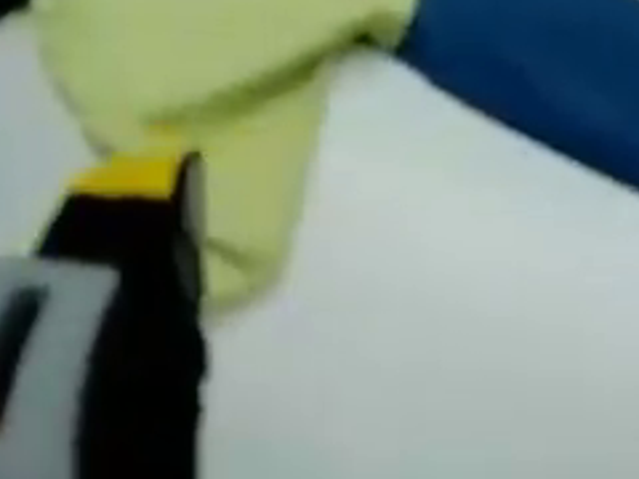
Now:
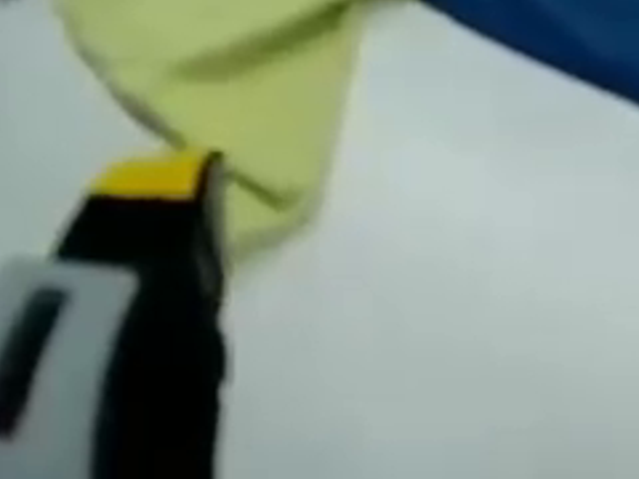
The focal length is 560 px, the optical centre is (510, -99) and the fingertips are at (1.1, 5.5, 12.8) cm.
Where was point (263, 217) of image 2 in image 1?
[233, 280]
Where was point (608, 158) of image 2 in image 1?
[580, 233]
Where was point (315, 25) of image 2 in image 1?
[287, 79]
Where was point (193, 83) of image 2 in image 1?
[167, 135]
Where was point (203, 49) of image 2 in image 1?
[177, 98]
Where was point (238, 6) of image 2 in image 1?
[213, 54]
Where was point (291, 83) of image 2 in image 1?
[261, 141]
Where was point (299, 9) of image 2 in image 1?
[273, 59]
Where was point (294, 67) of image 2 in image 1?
[264, 125]
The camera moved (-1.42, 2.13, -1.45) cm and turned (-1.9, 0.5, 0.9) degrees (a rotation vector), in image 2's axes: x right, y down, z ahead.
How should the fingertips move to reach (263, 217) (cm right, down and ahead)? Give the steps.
In image 1: (233, 280)
Lens distortion: too large to triangulate
Depth by eye ≈ 20.2 cm
Right of the camera ≈ -10.9 cm
Down from the camera ≈ 14.0 cm
From the fingertips = (right, down, depth) - fingertips = (-10.9, 14.0, 20.2) - (1.1, 5.5, 12.8) = (-12.0, 8.5, 7.4) cm
Between the fingers? no
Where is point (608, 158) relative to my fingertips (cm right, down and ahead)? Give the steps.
In image 1: (580, 233)
Lens distortion: too large to triangulate
Depth by eye ≈ 23.2 cm
Right of the camera ≈ 4.5 cm
Down from the camera ≈ 11.6 cm
From the fingertips = (right, down, depth) - fingertips = (4.5, 11.6, 23.2) - (1.1, 5.5, 12.8) = (3.4, 6.1, 10.4) cm
Between the fingers? no
